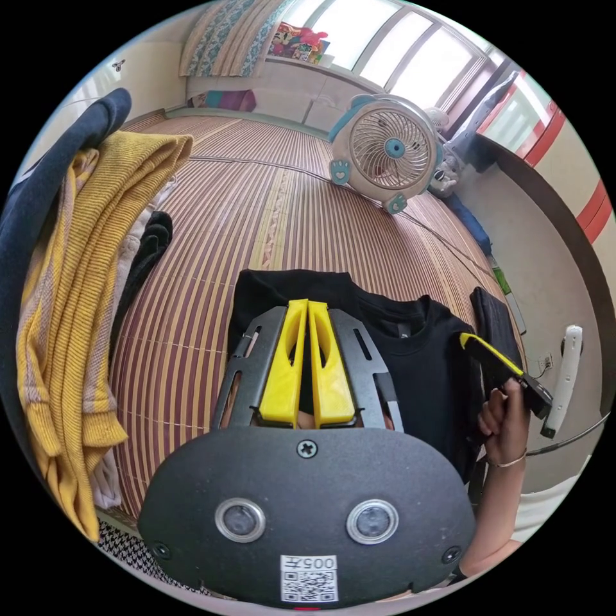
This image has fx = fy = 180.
Which sits in front relative to the camera, the surface at (176,331) or the surface at (246,230)? The surface at (176,331).
Depth-wise, how much farther is the surface at (350,186) than the surface at (333,214) (cm)? 11.6 cm.
I'd like the distance from the camera to the surface at (387,443). Report lengths in cm. 4.7 cm.
How far from the camera would you say the surface at (314,465) is (cm)? 4.2 cm.
What depth does the camera see the surface at (237,172) at (cm)? 34.1 cm.
Q: distance between the surface at (350,186) and the surface at (176,331) (cm)? 60.2 cm.
Using depth, how far is the surface at (333,214) from the surface at (314,465) (cm)? 43.2 cm.
